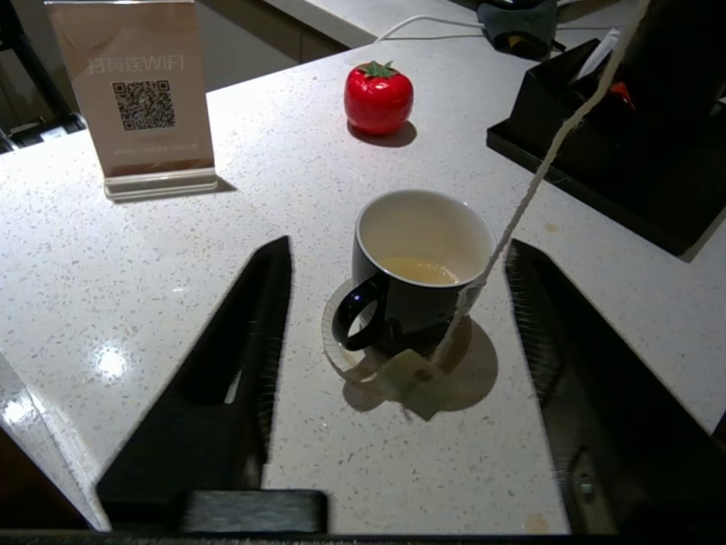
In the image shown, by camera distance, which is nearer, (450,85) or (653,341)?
(653,341)

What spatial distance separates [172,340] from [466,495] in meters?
0.228

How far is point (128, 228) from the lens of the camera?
1.396 ft

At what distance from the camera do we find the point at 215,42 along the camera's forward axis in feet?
3.775

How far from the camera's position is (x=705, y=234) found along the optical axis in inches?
19.88

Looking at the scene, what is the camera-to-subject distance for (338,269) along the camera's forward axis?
1.385 feet

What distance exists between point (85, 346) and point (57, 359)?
0.061ft

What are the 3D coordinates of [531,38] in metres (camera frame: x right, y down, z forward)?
(0.255, -0.353, 0.744)

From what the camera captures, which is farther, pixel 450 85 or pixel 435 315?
pixel 450 85

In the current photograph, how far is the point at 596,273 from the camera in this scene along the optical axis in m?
0.450

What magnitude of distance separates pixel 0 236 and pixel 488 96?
1.887 feet

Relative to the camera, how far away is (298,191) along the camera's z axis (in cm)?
48.6

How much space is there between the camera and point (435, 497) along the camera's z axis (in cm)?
30.1

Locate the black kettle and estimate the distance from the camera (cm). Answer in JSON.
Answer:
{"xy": [682, 61], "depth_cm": 56.7}

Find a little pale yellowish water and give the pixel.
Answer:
(423, 269)

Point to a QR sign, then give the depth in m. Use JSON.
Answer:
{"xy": [134, 91], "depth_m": 0.408}

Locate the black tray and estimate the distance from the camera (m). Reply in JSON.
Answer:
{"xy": [631, 173], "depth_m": 0.540}

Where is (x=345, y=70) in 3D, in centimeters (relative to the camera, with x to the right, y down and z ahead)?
(-2.3, -27.6, 67.2)

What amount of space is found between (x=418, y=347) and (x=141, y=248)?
24.6cm

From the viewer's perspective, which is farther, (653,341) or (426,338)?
(653,341)

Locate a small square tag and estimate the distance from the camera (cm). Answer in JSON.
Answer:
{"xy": [415, 375], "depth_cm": 34.9}

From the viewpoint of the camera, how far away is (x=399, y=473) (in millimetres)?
309
